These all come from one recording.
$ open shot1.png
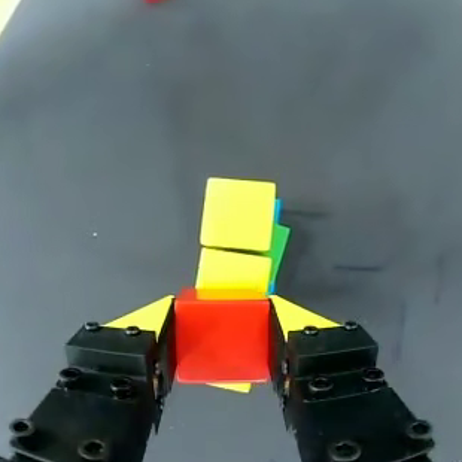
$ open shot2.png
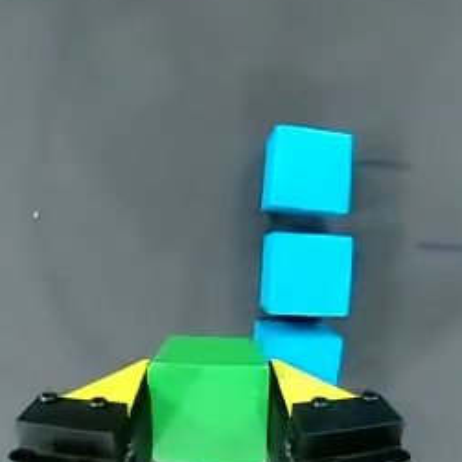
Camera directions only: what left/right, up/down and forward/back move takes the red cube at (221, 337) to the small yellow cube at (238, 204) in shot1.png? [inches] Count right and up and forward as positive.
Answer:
(+0.3, +1.7, +1.6)
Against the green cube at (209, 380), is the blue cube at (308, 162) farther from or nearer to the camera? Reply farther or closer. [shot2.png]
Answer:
farther
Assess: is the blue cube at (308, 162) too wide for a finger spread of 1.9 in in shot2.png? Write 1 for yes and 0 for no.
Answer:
0
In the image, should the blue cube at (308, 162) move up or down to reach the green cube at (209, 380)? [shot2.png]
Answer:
down
